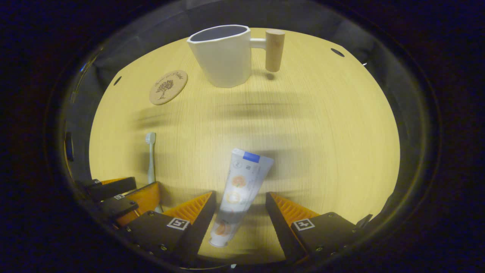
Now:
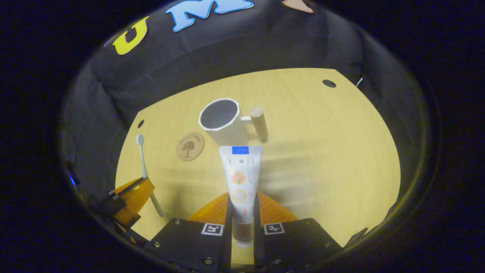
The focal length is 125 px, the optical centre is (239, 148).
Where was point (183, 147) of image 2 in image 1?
[158, 88]
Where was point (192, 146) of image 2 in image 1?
[170, 85]
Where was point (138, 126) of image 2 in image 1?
[115, 84]
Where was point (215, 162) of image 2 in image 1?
[199, 101]
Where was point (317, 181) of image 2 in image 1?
[337, 138]
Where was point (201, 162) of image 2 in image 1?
[180, 102]
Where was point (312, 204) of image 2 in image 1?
[333, 168]
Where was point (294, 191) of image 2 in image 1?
[313, 146]
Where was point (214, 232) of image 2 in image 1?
on the gripper
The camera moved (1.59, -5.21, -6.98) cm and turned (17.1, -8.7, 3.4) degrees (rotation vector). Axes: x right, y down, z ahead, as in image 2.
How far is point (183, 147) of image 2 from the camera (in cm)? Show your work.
Match in image 1: (158, 88)
Lens distortion: too large to triangulate
Depth ≈ 27.4 cm
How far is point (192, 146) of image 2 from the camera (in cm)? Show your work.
Match in image 1: (170, 85)
Lens distortion: too large to triangulate
Depth ≈ 26.8 cm
